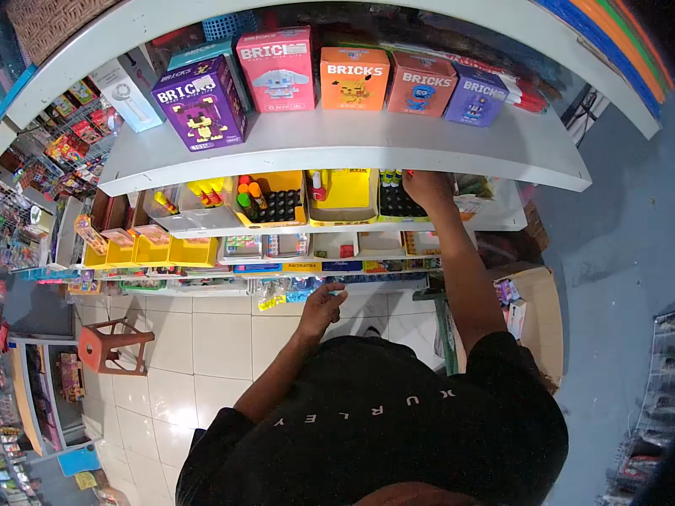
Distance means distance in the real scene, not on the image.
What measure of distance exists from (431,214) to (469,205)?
0.423ft

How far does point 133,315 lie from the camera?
1.374m

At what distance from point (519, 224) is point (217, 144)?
0.688 m

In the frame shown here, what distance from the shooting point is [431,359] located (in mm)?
1369

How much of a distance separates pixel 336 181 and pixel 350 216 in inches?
3.50

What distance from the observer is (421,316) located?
147.9cm

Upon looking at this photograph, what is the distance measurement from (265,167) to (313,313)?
30.1cm

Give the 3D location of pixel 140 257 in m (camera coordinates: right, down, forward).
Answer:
(-0.696, 0.011, 0.733)

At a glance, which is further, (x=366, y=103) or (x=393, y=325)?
(x=393, y=325)

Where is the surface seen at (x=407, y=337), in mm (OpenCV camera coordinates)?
(420, 497, 1454)

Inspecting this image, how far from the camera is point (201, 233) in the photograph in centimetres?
53.5

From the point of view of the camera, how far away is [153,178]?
296mm

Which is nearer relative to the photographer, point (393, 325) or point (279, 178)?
point (279, 178)

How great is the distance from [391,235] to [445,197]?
45.1cm

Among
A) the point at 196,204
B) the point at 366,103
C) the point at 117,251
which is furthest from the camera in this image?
the point at 117,251

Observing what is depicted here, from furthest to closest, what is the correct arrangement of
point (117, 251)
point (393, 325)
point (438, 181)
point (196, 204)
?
point (393, 325) > point (117, 251) > point (196, 204) > point (438, 181)

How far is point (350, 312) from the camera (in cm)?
146.2

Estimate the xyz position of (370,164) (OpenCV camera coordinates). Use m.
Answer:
(0.044, -0.114, 0.319)

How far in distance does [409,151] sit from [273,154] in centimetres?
17.3

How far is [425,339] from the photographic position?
1436mm

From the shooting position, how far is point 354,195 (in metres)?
0.548

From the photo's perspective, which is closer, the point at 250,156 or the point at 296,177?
the point at 250,156

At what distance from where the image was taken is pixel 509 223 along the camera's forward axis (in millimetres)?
562
